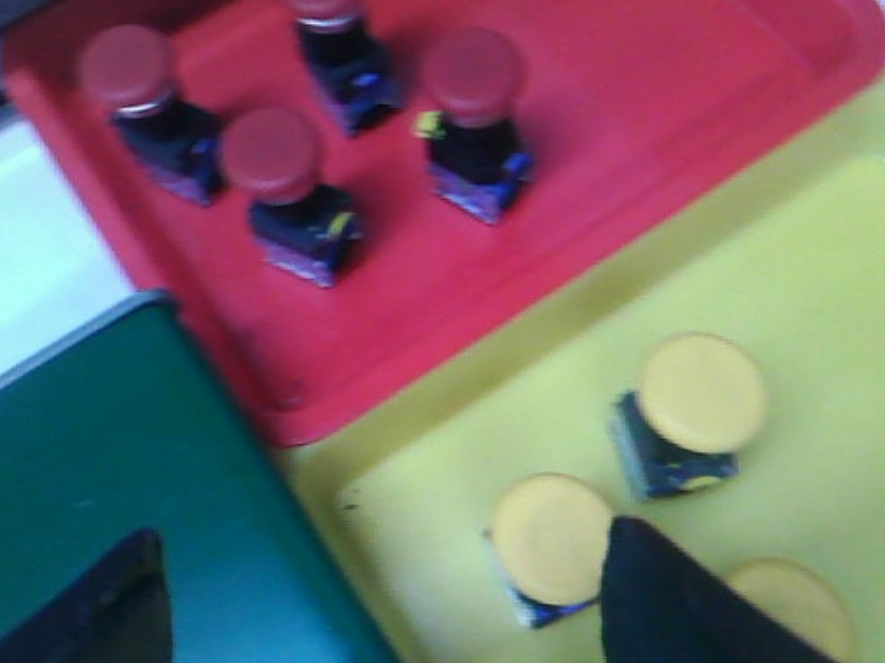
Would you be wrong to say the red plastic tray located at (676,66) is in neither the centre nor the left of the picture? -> no
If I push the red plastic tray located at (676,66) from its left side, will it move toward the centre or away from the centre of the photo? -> away from the centre
